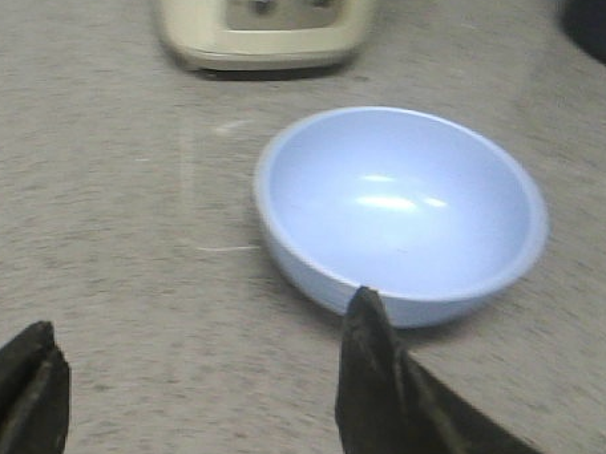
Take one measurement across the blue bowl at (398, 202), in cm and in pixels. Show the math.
Actual size: about 13.0 cm
Opposite edges: (255, 185), (542, 248)
Size in the image = sqrt((542 - 255)^2 + (248 - 185)^2) = 294 px
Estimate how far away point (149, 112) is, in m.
0.441
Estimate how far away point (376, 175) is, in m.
0.370
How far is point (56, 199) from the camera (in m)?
0.380
